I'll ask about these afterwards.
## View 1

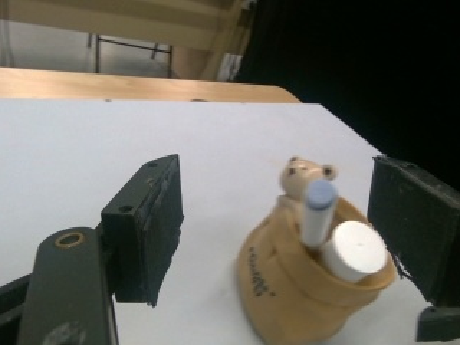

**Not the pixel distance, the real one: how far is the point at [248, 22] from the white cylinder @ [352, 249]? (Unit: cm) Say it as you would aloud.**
one hundred sixty-nine centimetres

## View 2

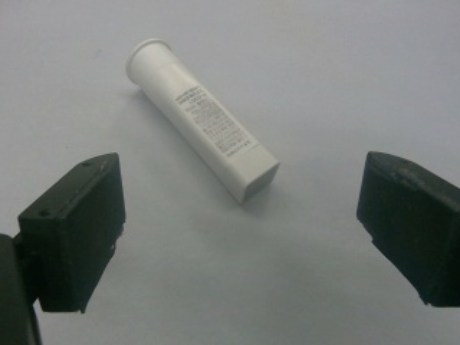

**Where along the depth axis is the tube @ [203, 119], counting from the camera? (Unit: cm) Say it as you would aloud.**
thirteen centimetres

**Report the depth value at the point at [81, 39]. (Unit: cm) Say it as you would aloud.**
nineteen centimetres

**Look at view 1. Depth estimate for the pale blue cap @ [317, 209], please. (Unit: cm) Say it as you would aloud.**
eleven centimetres

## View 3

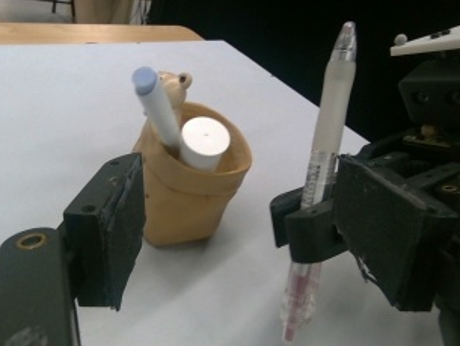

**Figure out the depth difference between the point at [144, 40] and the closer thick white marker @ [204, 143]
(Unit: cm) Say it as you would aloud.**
thirty-six centimetres

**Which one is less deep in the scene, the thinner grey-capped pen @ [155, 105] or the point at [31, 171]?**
the thinner grey-capped pen @ [155, 105]

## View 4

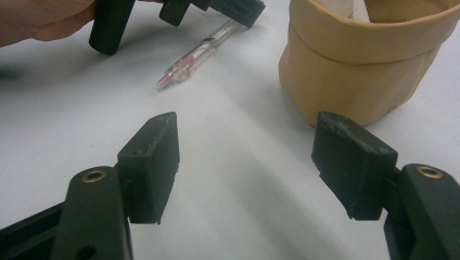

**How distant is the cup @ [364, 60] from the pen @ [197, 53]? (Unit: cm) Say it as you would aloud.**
thirteen centimetres

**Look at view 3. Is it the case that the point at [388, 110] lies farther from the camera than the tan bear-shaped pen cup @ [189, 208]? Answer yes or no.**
yes

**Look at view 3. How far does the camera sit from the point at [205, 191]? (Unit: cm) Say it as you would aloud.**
twenty centimetres

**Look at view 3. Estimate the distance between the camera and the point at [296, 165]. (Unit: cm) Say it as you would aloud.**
thirty-eight centimetres

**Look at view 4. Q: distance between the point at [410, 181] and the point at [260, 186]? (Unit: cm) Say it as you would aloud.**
eight centimetres

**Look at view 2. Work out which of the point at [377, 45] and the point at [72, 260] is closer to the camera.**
the point at [72, 260]

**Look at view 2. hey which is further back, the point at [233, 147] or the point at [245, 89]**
the point at [245, 89]

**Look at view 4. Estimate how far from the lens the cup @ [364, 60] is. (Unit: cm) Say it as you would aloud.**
ten centimetres

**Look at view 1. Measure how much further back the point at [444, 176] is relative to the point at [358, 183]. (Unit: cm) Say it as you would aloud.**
fifty-one centimetres

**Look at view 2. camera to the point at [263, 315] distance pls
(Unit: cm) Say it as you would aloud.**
eleven centimetres

